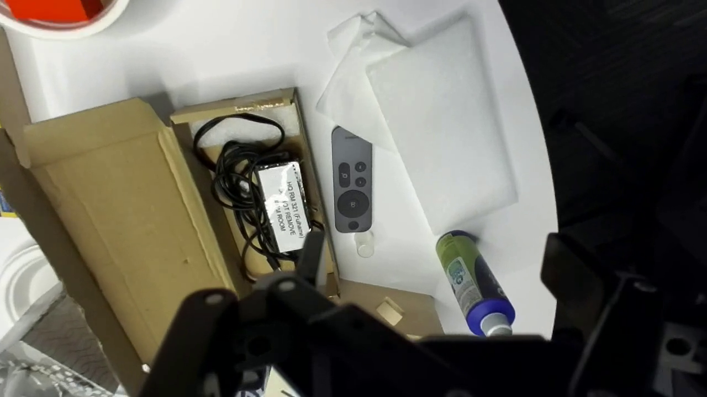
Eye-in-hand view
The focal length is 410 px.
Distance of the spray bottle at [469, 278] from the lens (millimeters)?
Approximately 449 mm.
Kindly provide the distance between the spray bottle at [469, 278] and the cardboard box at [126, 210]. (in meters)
Approximately 0.364 m.
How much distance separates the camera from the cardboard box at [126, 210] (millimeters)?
Approximately 401 mm.
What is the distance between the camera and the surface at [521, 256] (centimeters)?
Approximately 56.0 cm.
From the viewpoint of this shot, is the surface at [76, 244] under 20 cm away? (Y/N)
N.
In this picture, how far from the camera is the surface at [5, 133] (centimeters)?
Approximately 32.6 cm.
